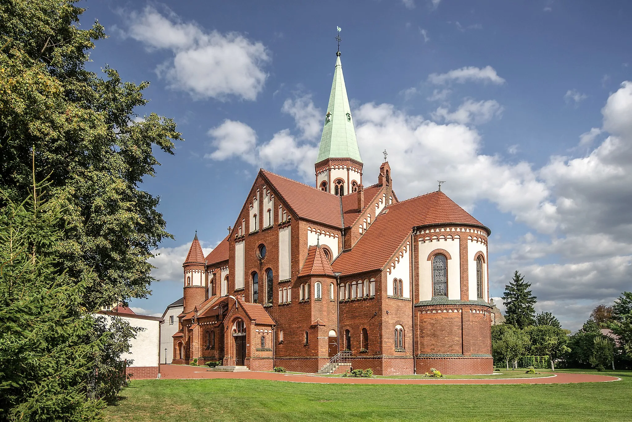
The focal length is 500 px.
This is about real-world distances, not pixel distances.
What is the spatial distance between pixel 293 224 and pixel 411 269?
30.4 feet

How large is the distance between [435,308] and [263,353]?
12.8 m

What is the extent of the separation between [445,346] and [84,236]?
2445 cm

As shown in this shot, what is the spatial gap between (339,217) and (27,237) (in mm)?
31451

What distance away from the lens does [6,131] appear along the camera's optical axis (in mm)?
17125

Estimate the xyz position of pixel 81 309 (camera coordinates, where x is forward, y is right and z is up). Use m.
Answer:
(14.48, -6.76, -2.83)

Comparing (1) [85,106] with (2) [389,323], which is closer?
(1) [85,106]

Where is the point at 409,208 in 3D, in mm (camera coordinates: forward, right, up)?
(39188, 7319, 169)

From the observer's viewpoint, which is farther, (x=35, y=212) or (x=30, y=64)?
(x=30, y=64)

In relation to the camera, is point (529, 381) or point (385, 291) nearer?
point (529, 381)

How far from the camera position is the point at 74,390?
11.8 m

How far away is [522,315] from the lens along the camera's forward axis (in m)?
60.6

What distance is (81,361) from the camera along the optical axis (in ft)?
40.3

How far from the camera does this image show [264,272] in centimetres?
4028

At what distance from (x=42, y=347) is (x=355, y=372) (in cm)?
2323

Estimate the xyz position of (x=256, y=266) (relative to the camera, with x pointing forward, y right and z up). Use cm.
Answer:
(4094, -485, -453)

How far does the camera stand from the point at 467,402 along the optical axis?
58.6 ft

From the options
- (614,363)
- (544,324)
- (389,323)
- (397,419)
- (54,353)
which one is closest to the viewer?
(54,353)

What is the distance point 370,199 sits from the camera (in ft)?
139

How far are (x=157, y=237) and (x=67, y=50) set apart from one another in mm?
8225

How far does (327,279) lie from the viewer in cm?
3609

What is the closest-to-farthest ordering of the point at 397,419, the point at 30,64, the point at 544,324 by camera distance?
the point at 397,419, the point at 30,64, the point at 544,324

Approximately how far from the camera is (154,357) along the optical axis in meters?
26.9
